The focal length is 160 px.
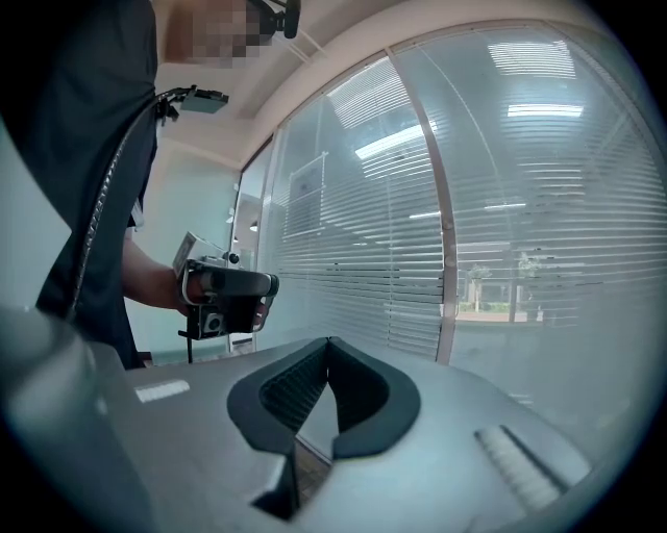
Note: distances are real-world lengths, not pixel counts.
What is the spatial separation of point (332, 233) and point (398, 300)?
14.31 inches

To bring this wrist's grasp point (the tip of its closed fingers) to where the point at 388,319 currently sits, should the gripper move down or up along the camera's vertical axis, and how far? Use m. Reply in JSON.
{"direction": "down", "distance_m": 0.122}

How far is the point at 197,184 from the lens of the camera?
1.390 m

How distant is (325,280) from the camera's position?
25.30 inches

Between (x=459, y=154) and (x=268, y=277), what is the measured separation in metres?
0.572

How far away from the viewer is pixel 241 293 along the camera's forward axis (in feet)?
0.537

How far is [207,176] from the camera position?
147.0 cm

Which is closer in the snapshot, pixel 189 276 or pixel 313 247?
pixel 189 276

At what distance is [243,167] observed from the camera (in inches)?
66.31

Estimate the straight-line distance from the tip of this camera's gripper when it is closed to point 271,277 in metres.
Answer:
0.098

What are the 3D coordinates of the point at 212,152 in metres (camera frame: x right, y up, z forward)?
(-1.553, 1.417, 1.468)

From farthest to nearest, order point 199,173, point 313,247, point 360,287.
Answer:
point 199,173 > point 313,247 > point 360,287

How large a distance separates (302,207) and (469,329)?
827 millimetres

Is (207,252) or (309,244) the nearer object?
(207,252)

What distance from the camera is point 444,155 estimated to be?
0.354 m

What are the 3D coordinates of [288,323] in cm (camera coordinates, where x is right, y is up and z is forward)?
(-23.5, -31.6, 77.5)

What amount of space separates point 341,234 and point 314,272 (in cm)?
20.6

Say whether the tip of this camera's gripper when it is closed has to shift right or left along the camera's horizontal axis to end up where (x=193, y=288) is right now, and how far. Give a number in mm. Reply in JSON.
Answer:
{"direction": "left", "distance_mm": 179}

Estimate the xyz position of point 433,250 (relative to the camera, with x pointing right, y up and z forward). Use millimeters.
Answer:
(275, 34, 391)

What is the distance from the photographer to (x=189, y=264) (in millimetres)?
166

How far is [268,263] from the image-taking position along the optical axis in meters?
0.960

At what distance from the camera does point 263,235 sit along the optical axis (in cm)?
103.0

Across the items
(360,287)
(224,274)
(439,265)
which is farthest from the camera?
(360,287)

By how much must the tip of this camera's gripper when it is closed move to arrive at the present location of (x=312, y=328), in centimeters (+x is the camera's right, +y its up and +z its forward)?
(-8.7, -23.8, 55.6)

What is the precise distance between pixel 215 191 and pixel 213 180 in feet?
0.477

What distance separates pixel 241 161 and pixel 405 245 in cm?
230.5

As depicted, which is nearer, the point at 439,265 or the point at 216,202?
the point at 439,265
